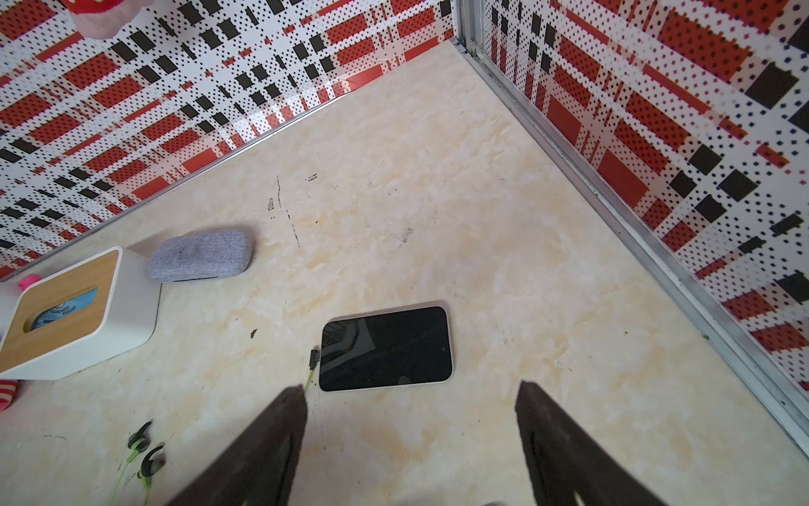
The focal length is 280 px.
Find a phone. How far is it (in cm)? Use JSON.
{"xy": [383, 348], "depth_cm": 30.5}
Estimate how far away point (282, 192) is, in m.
0.457
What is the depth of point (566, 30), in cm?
32.8
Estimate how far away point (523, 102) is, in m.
0.462
